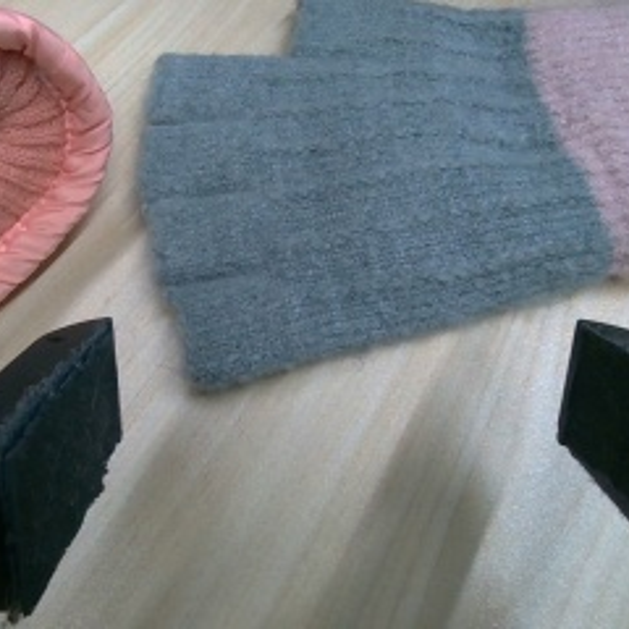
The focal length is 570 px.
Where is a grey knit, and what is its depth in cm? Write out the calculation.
Pixel: (370, 208)
Endpoints: (153, 233), (548, 125)
Span in the image = √((548 − 153)² + (233 − 125)²) = 409 px
True span ≈ 10.7 cm
Distance from the camera = focal length × true span ÷ span in the image = 570 × 10.7 ÷ 409 = 14.9 cm
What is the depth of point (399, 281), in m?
0.132
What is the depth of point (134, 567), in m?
0.108
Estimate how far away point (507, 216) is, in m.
0.137
